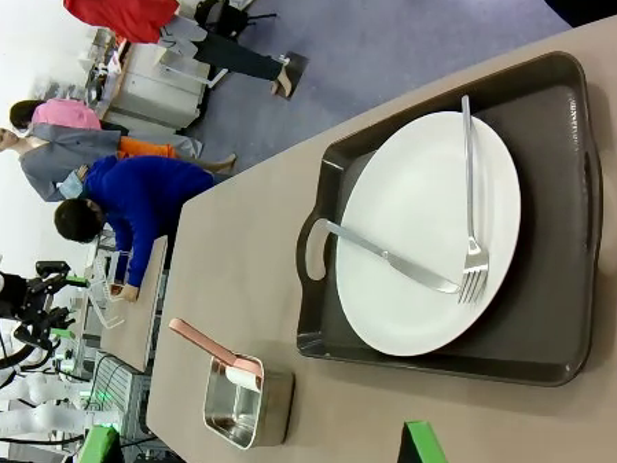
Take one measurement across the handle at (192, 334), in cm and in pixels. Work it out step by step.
Physical size ≈ 10.8 cm
Opposite edges: (170, 320), (233, 361)
Size in pixels = √((233 - 170)² + (361 - 320)²) = 75 px
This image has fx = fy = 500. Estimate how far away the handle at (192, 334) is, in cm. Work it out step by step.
Depth = focal length × physical size / size in pixels = 500 × 10.8 / 75 = 72.0 cm
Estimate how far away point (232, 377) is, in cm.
74.6
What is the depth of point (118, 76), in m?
3.973
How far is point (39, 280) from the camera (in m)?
0.779
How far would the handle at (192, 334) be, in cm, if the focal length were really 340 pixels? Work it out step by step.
Depth = focal length × physical size / size in pixels = 340 × 10.8 / 75 = 49.0 cm
